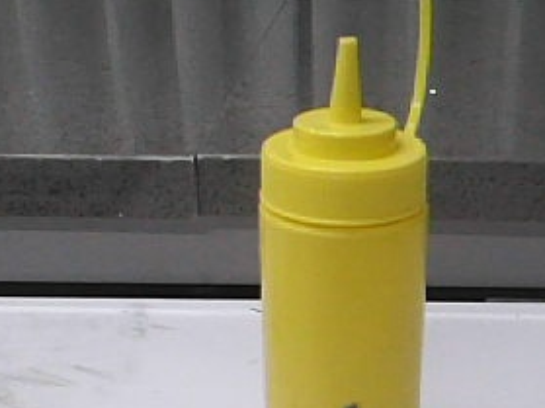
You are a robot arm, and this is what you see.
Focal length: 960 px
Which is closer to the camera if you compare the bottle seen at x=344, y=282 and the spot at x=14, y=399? The bottle seen at x=344, y=282.
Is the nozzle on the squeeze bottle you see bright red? No, the nozzle is yellow.
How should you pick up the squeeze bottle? I should grip it gently around the sides of its body, without squeezing hard enough to push out anything that might be inside.
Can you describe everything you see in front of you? I see a yellow squeeze bottle with a pointed nozzle and a thin strap rising from its lid. It is in front of a white surface with some dark marks on it. Behind that is a grey, ridged backdrop with a dark ledge running across it.
